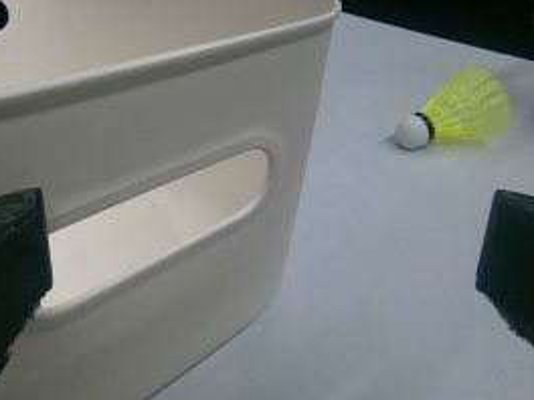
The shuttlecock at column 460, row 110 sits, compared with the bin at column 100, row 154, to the right in the photo.
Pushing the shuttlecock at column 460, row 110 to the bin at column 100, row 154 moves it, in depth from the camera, closer
